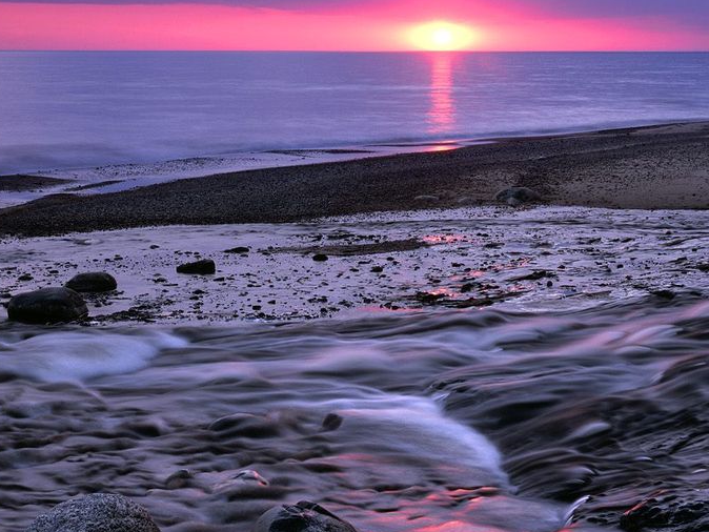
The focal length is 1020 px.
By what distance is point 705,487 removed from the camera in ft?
16.6

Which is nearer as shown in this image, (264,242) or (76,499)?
(76,499)

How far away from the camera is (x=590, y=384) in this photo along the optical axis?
720 centimetres

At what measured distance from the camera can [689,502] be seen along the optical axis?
4.90m

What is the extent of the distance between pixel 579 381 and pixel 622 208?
9661 mm

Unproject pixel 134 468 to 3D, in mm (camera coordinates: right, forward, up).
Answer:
(-1317, 6116, -1213)

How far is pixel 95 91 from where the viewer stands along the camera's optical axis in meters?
76.2

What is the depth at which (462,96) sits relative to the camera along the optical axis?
7175cm

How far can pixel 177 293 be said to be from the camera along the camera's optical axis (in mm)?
11415

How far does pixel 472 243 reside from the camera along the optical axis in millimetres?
14034

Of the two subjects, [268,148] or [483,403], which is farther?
[268,148]

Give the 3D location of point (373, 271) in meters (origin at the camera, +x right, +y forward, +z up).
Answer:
(0.24, 12.32, -0.08)

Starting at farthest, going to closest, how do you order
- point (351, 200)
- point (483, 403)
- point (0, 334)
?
1. point (351, 200)
2. point (0, 334)
3. point (483, 403)

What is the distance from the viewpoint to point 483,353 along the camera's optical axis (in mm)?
8526

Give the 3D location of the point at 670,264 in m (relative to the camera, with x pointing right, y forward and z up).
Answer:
(3.57, 11.45, 0.02)

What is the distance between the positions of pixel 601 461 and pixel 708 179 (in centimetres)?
1445

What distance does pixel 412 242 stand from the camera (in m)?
14.3

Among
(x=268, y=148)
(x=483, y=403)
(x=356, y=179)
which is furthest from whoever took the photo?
(x=268, y=148)

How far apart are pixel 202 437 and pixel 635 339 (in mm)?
3694

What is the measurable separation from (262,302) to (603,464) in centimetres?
568

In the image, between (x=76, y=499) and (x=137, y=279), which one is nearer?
(x=76, y=499)

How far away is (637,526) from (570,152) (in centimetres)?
2275

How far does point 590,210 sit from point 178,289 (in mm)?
7582
